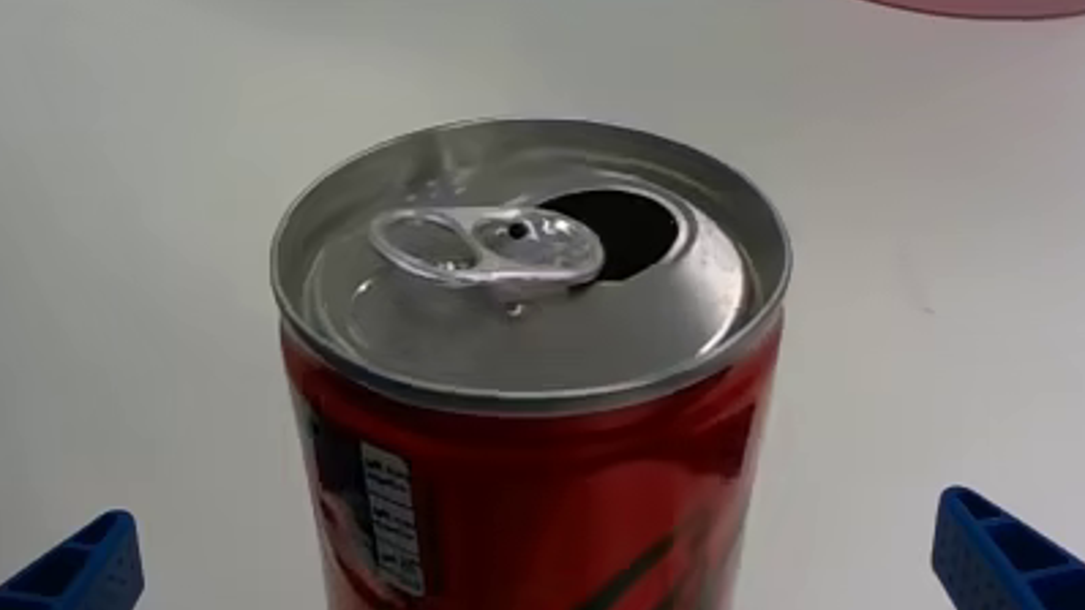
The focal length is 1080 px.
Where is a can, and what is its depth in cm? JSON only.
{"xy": [530, 423], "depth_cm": 9.0}
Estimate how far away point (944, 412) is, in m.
0.239
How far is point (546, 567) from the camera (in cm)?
9.8
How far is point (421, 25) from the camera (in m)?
0.442
